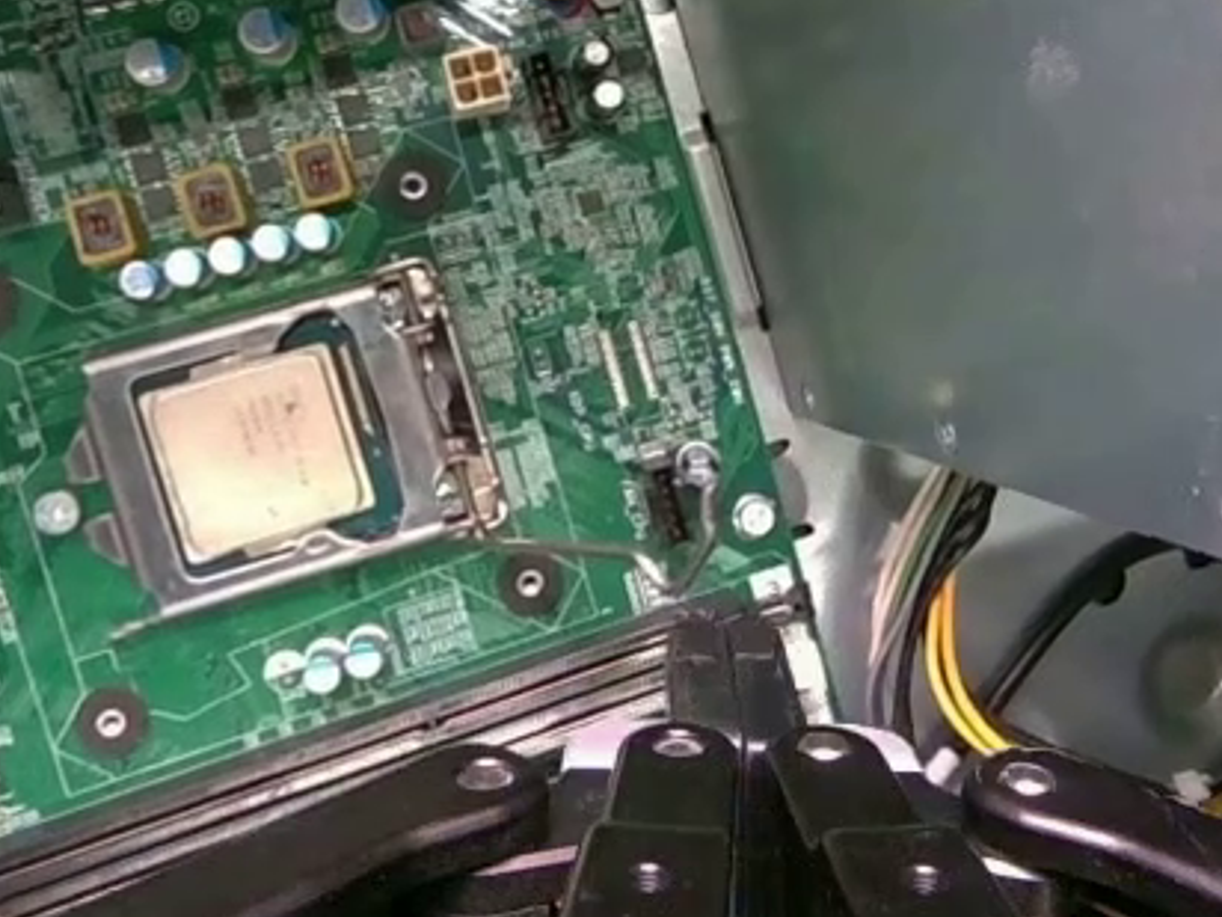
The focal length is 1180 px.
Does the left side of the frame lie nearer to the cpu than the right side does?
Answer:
yes
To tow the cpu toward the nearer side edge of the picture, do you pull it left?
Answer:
yes
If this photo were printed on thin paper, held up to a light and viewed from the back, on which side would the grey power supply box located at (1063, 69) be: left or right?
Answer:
left
